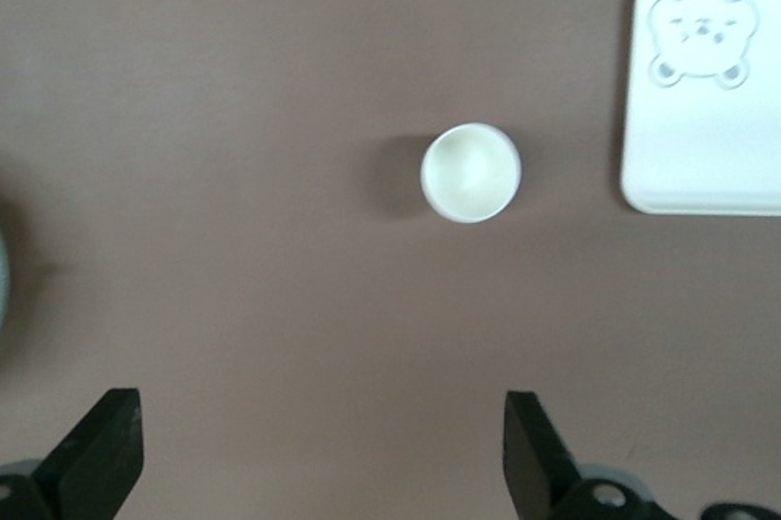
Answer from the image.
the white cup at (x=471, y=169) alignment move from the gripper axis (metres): right 0.111 and up 0.047
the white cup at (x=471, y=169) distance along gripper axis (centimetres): 41.2
